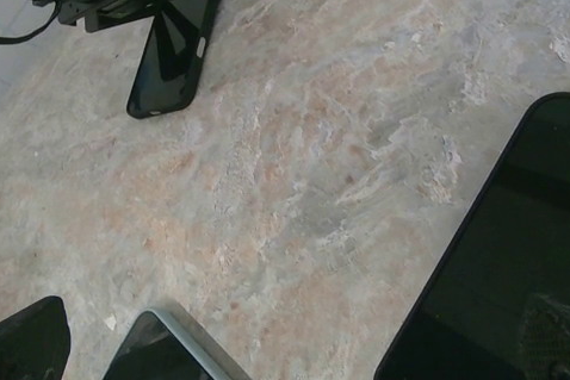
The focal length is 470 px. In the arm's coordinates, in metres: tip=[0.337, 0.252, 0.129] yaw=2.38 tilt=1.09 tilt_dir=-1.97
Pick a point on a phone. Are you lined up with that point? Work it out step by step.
Phone: pixel (562, 223)
Where the gripper would land if lowered straight down: (458, 366)
Gap right in the image: about 0.048 m
Gap up in the image: about 0.047 m
Image right, in the arm's axes = (cos(yaw), sin(yaw)) = (cos(2.38), sin(2.38)) = (-0.724, 0.690)
Image up, in the arm's axes = (-sin(yaw), cos(yaw)) = (-0.690, -0.724)
Move = gap right * image right + gap up * image up = 0.048 * (-0.724, 0.690) + 0.047 * (-0.690, -0.724) = (-0.067, -0.001) m
Target = tip + move = (0.337, 0.252) + (-0.067, -0.001) = (0.270, 0.251) m
Distance to move = sqrt((-0.067)^2 + (-0.001)^2) = 0.067 m
Lined up (within 0.02 m)? 0.067 >= 0.02, so no
